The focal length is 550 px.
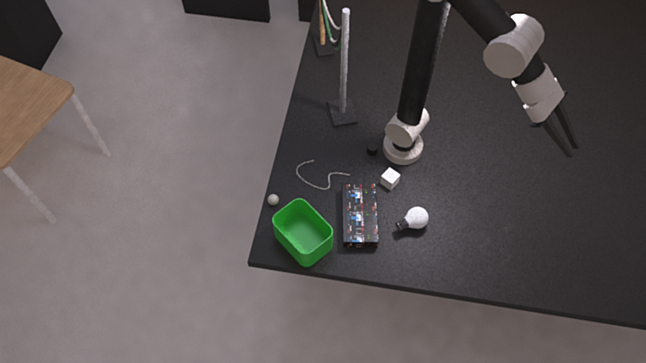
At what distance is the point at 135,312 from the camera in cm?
215.8

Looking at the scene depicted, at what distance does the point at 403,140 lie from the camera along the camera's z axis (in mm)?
1459

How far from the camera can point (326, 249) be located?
1387 mm

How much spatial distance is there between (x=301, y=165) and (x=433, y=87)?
1.611ft

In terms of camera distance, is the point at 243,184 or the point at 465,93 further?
the point at 243,184

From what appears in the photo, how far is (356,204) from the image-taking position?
1.447m

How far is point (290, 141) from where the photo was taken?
5.231 ft

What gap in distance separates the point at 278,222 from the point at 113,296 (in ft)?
3.621

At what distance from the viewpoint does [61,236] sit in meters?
2.331

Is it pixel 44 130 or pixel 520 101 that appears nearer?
pixel 520 101

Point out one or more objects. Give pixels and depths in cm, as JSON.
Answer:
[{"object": "bulb", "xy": [413, 219], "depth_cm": 140.6}, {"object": "bin", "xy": [303, 232], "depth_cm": 143.9}, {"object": "block", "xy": [390, 178], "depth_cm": 148.3}, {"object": "cylinder", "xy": [372, 148], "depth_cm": 154.5}]

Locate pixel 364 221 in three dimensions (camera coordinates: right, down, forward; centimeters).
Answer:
(10.6, 10.3, 142.1)

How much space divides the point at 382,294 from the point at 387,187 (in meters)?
0.808

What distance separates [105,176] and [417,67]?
1734 millimetres

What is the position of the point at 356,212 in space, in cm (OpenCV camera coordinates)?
(8.7, 7.9, 143.6)

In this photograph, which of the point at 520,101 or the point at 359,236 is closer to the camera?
the point at 359,236

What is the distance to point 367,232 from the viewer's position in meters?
1.405

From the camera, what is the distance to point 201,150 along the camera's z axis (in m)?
2.558
